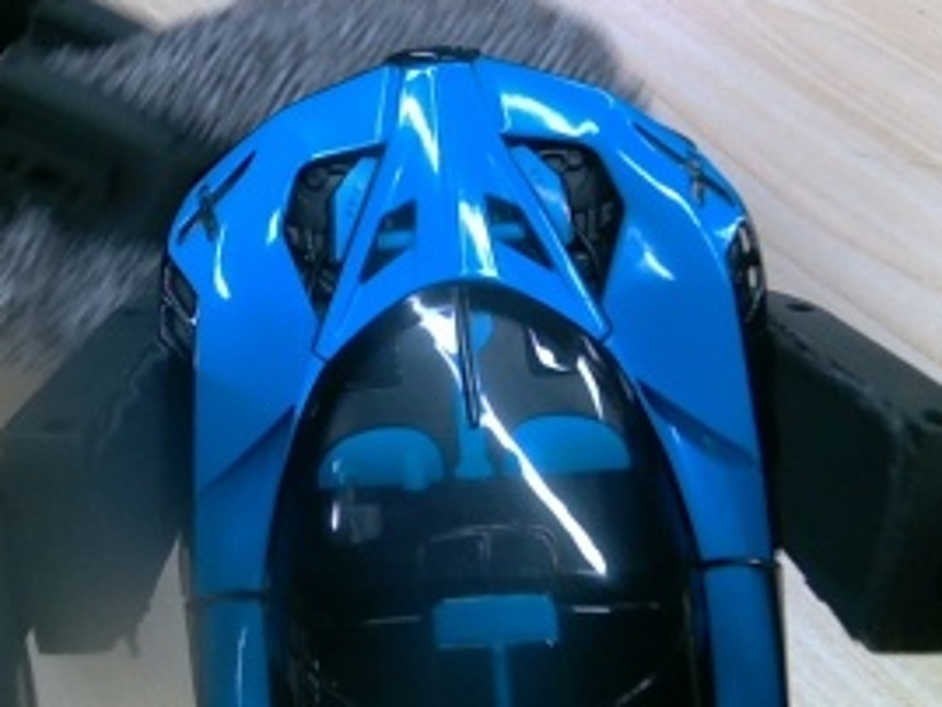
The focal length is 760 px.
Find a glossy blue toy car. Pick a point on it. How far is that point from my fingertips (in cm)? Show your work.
Where the fingertips would meet: pixel (447, 330), depth ~ 11.2 cm
Glossy blue toy car: pixel (463, 292), depth ~ 7.1 cm
Ahead = object depth - fingertip depth = 7.1 - 11.2 = -4.1 cm
Right of the fingertips ~ -0.2 cm
Down from the fingertips ~ -0.6 cm
Total distance = sqrt(ahead**2 + right**2 + down**2) = sqrt((-4.1)**2 + (-0.2)**2 + (-0.6)**2) = 4.1 cm
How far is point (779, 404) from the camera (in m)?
0.078
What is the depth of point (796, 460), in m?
0.076
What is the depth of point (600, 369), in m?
0.068
